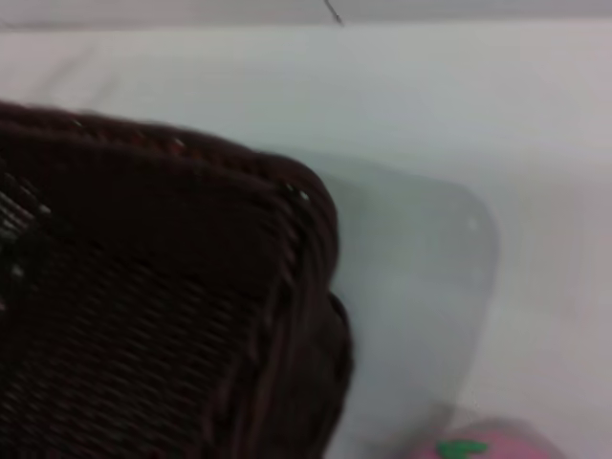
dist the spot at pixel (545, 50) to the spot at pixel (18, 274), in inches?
14.1in
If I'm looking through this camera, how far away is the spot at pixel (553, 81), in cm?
29.3cm
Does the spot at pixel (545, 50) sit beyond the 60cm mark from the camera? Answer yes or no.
No
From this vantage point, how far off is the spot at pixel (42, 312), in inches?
15.2in
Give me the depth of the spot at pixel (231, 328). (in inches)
12.7in
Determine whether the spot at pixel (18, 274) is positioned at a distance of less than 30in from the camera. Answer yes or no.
Yes
